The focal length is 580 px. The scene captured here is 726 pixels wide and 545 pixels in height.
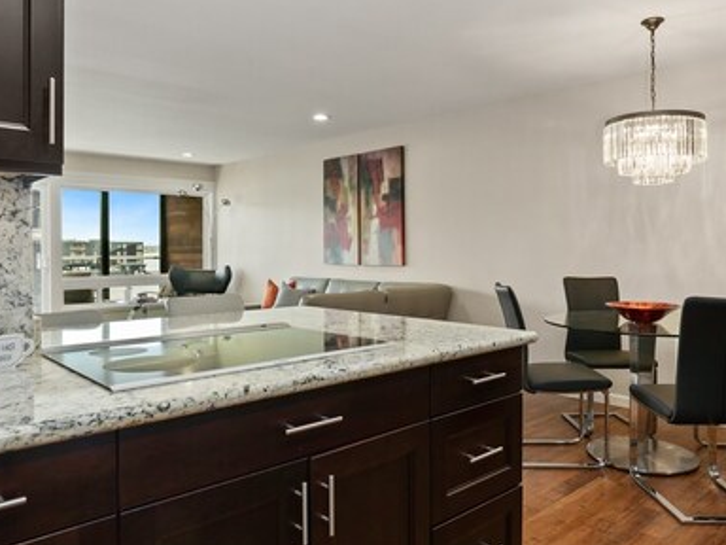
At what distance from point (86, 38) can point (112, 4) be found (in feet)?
2.00

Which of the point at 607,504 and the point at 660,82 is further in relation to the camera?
the point at 660,82

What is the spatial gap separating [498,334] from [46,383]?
132 centimetres

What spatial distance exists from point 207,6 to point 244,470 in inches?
102

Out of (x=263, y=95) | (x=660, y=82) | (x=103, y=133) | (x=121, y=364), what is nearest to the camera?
(x=121, y=364)

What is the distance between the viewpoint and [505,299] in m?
3.53

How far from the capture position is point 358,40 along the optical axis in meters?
3.50

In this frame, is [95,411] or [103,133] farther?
[103,133]

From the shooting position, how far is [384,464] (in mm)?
1555

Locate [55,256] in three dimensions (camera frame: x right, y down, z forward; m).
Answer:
(-3.93, -0.22, 7.41)

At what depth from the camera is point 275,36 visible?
11.3 feet

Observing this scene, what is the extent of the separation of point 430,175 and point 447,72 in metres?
1.61

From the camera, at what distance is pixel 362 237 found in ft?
21.2

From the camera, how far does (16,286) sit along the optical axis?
156 cm

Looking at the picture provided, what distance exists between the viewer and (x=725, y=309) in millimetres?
2505

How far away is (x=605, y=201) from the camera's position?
4.38 metres

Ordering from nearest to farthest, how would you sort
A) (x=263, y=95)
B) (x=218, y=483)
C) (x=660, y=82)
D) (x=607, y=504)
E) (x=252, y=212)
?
(x=218, y=483) < (x=607, y=504) < (x=660, y=82) < (x=263, y=95) < (x=252, y=212)

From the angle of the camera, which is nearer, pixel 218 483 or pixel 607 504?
pixel 218 483

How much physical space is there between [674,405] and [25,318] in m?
2.63

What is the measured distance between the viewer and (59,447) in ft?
3.40

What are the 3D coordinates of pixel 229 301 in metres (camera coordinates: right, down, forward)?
(-0.72, 0.15, 3.13)

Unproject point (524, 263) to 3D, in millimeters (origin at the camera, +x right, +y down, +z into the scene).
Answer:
(1389, -79, 4950)

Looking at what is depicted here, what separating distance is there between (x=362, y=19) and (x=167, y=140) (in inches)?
165
